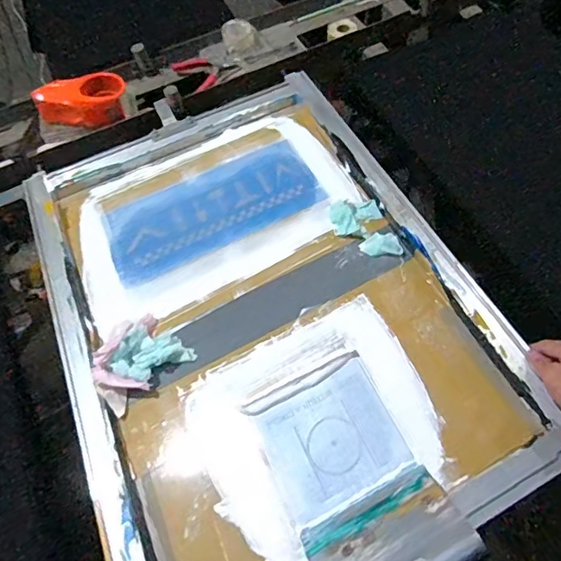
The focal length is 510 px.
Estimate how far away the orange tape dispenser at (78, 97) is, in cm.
92.1
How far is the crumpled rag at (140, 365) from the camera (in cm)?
66.5
